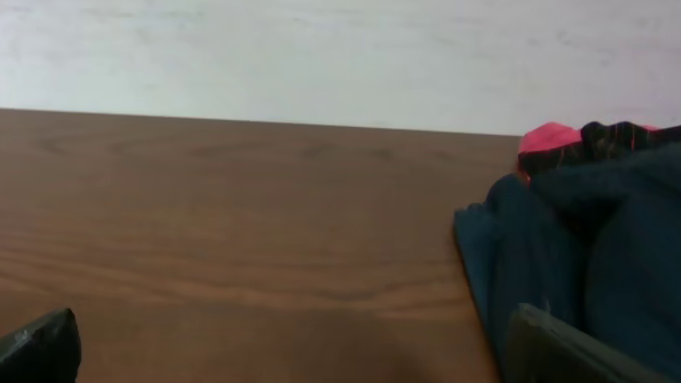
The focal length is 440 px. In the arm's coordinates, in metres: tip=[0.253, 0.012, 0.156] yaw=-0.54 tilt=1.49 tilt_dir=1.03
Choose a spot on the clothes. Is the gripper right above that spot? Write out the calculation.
Clothes: pixel (613, 252)
Going straight down, the gripper lands: below the picture
Offset right in the picture ~ 0.254 m
Offset up in the picture ~ 0.204 m
Picture right, in the arm's axes = (cos(yaw), sin(yaw)) = (cos(-0.54), sin(-0.54)) = (0.858, -0.514)
Picture up, in the arm's axes = (-sin(yaw), cos(yaw)) = (0.514, 0.858)
Move = offset right * picture right + offset up * picture up = 0.254 * (0.858, -0.514) + 0.204 * (0.514, 0.858) = (0.323, 0.044) m
New position = tip + move = (0.253, 0.012) + (0.323, 0.044) = (0.576, 0.056) m
Distance to move = sqrt(0.323**2 + 0.044**2) = 0.326 m
Lined up (within 0.02 m)? 0.326 >= 0.02, so no
